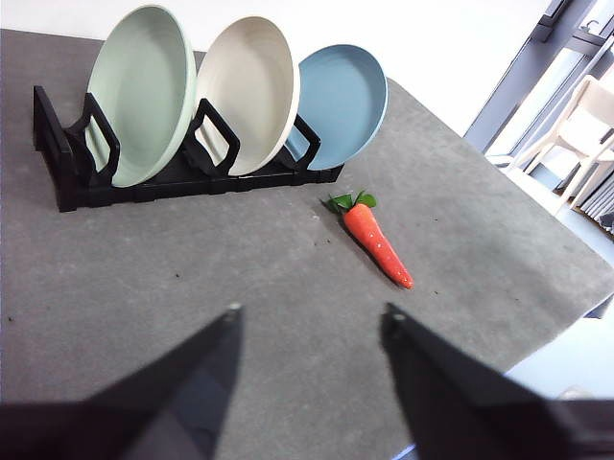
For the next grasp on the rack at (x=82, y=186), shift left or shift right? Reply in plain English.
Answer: The lateral correction needed for the rack at (x=82, y=186) is to the left.
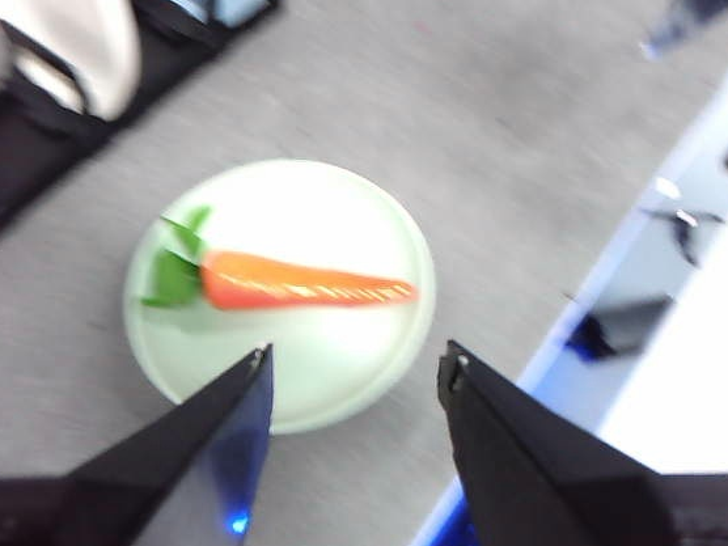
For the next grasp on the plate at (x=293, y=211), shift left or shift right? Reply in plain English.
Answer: The lateral correction needed for the plate at (x=293, y=211) is to the left.
